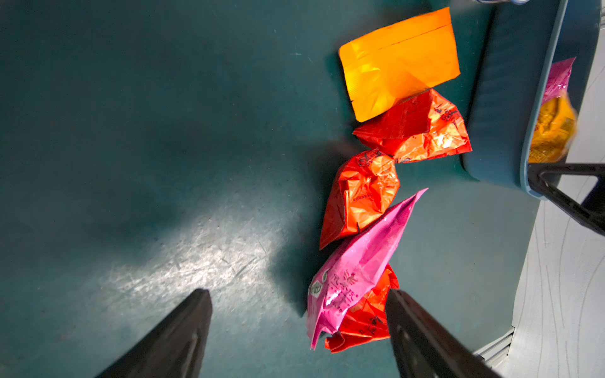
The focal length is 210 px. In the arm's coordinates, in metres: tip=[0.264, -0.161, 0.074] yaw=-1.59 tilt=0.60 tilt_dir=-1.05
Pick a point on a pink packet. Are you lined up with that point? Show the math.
Pink packet: pixel (351, 271)
Where the gripper would land if lowered straight down: (253, 245)
Gap right in the image ≈ 0.058 m
Gap up in the image ≈ -0.017 m
Image right, in the arm's axes = (cos(yaw), sin(yaw)) = (cos(-1.59), sin(-1.59)) = (-0.019, -1.000)
Image up, in the arm's axes = (-sin(yaw), cos(yaw)) = (1.000, -0.019)
Move = gap right × image right + gap up × image up = 0.058 × (-0.019, -1.000) + (-0.017) × (1.000, -0.019) = (-0.018, -0.058) m
Target = tip + move = (0.264, -0.161) + (-0.018, -0.058) = (0.246, -0.219) m
Length of the move = √((-0.018)² + (-0.058)²) = 0.061 m
Lined up (within 0.02 m)? 0.061 ≥ 0.02, so no
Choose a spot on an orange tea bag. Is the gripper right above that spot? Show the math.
Orange tea bag: pixel (402, 59)
Where the gripper would land if lowered straight down: (253, 245)
Gap right in the image ≈ 0.117 m
Gap up in the image ≈ 0.128 m
Image right, in the arm's axes = (cos(yaw), sin(yaw)) = (cos(-1.59), sin(-1.59)) = (-0.019, -1.000)
Image up, in the arm's axes = (-sin(yaw), cos(yaw)) = (1.000, -0.019)
Move = gap right × image right + gap up × image up = 0.117 × (-0.019, -1.000) + 0.128 × (1.000, -0.019) = (0.126, -0.119) m
Target = tip + move = (0.264, -0.161) + (0.126, -0.119) = (0.390, -0.280) m
Length of the move = √(0.126² + (-0.119)²) = 0.173 m
Lined up (within 0.02 m)? 0.173 ≥ 0.02, so no
